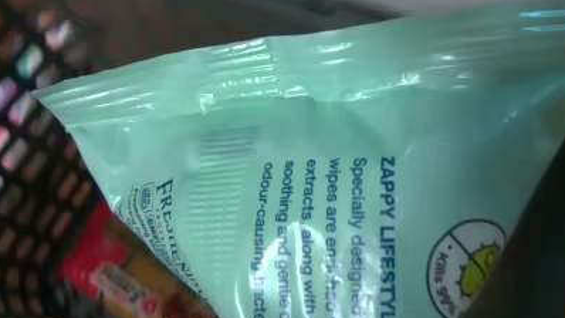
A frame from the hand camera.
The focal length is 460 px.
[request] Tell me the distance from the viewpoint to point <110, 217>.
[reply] It's about 49.0 centimetres away.
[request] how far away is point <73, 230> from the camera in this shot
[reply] The camera is 50.0 centimetres from point <73, 230>.
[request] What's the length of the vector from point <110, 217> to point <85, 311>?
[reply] Just about 9.3 centimetres.
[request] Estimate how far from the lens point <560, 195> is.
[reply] 46.7 centimetres or so.
